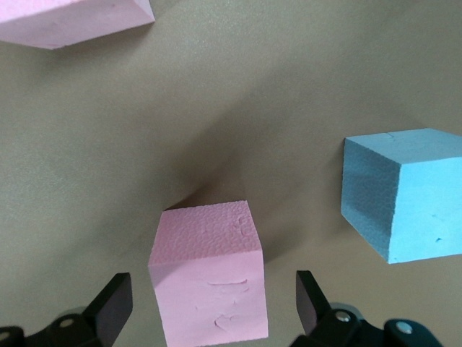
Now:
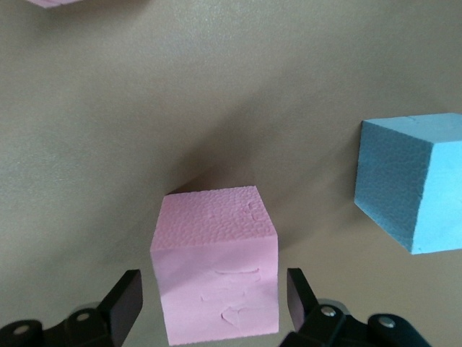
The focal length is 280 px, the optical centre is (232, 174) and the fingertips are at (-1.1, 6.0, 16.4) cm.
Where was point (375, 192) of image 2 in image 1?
[357, 205]
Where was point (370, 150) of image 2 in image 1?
[352, 166]
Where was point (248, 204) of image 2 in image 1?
[238, 219]
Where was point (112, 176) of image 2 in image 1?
[114, 194]
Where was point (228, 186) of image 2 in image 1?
[221, 201]
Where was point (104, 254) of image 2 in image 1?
[108, 266]
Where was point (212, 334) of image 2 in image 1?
[207, 339]
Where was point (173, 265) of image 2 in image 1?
[169, 278]
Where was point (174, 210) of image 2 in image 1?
[171, 225]
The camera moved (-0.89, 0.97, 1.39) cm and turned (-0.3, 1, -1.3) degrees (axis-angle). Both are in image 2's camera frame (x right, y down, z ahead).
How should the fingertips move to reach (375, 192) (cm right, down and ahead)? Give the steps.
Match in image 1: (357, 205)
Lens distortion: small
Corrected for the turn = (357, 205) rotated by (0.3, -1, 1.3) degrees = (350, 206)
Disparity in x = 350 - 375 = -25 px
Pixels from centre = 350 - 232 = 118 px
Depth = (focal length * move right - pixels from centre * move ahead) / disparity = (280 * (-0.89) - 118 * 1.39) / (-25) = (-249.2 - 164.02) / (-25) = -413.22 / (-25) = 16.5 cm
Right of the camera = (x - centre x) * depth / focal length = (375 - 232) * 16.5 / 280 = 8.4 cm
Down from the camera = (y - centre y) * depth / focal length = (192 - 174) * 16.5 / 280 = 1.1 cm
From the fingertips = (right, down, depth) - fingertips = (8.4, 1.1, 16.5) - (-1.1, 6.0, 16.4) = (9.5, -4.9, 0.1) cm
Would the fingertips close on that exact spot? no
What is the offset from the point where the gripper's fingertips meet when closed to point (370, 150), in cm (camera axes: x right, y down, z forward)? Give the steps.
Match in image 1: (352, 166)
Lens distortion: small
Corrected for the turn = (352, 166) rotated by (0.3, -1, 1.3) degrees = (346, 167)
Disparity in x = 346 - 370 = -24 px
Pixels from centre = 346 - 232 = 114 px
Depth = (focal length * move right - pixels from centre * move ahead) / disparity = (280 * (-0.89) - 114 * 1.39) / (-24) = (-249.2 - 158.46) / (-24) = -407.66 / (-24) = 17.0 cm
Right of the camera = (x - centre x) * depth / focal length = (370 - 232) * 17.0 / 280 = 8.4 cm
Down from the camera = (y - centre y) * depth / focal length = (150 - 174) * 17.0 / 280 = -1.5 cm
From the fingertips = (right, down, depth) - fingertips = (8.4, -1.5, 17.0) - (-1.1, 6.0, 16.4) = (9.5, -7.5, 0.6) cm
Would the fingertips close on that exact spot? no
